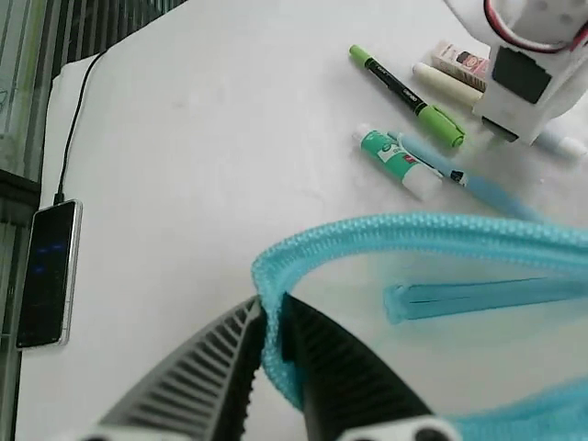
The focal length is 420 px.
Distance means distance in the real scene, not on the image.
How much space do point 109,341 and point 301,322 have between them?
0.277m

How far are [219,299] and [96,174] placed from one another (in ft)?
0.506

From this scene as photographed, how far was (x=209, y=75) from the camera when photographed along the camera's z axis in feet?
1.068

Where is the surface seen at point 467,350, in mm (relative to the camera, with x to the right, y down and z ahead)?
(101, 75, 234)

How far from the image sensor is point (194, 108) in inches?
12.91

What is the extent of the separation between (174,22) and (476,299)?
30.2 cm

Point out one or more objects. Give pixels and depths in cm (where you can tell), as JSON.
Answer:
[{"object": "phone", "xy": [46, 270], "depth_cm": 36.2}, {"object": "pouch", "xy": [413, 234]}]

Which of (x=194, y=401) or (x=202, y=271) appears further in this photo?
(x=202, y=271)

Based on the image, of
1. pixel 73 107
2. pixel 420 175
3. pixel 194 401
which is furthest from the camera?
pixel 73 107

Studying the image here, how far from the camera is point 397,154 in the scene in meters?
0.263

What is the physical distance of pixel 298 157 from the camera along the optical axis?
29.7 centimetres

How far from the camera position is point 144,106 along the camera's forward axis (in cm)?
34.4

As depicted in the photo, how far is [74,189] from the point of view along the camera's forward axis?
364 millimetres

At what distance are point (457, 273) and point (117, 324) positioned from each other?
26.1 cm

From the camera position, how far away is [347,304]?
265mm

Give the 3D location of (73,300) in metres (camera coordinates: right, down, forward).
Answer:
(-0.180, 0.072, 0.356)

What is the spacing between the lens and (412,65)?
0.274 m
